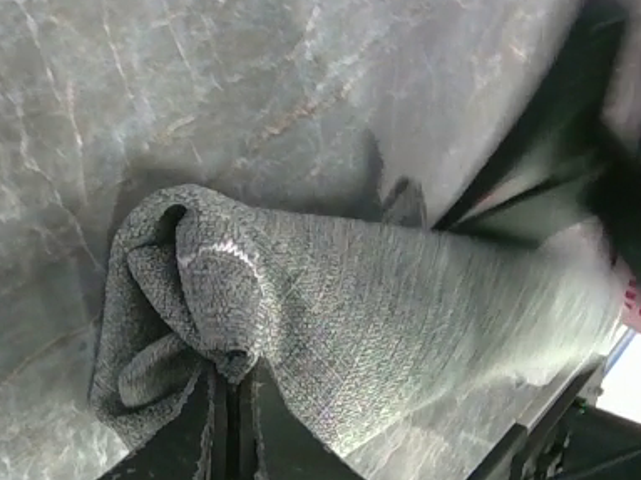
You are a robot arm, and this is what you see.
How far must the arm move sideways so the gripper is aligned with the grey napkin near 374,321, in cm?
Right 3.6 cm.

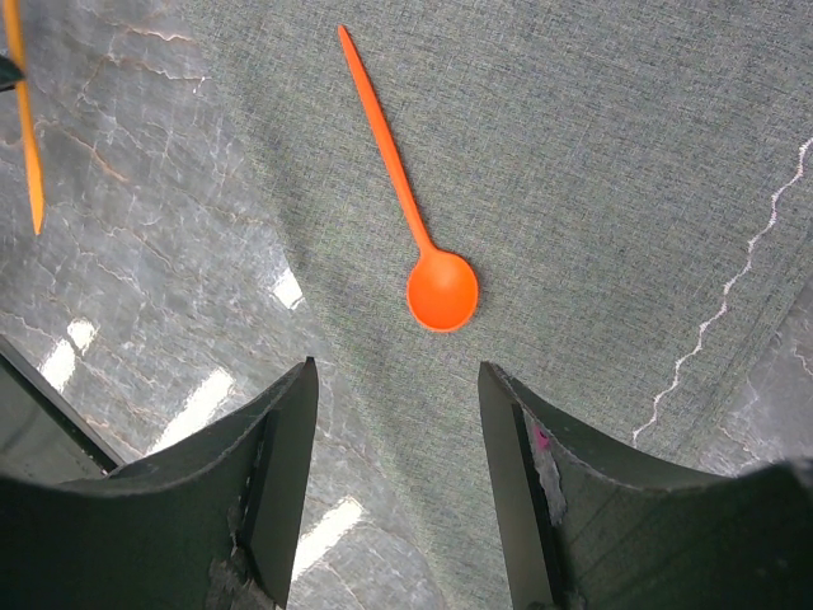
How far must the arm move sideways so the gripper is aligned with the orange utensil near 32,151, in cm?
Left 26.0 cm.

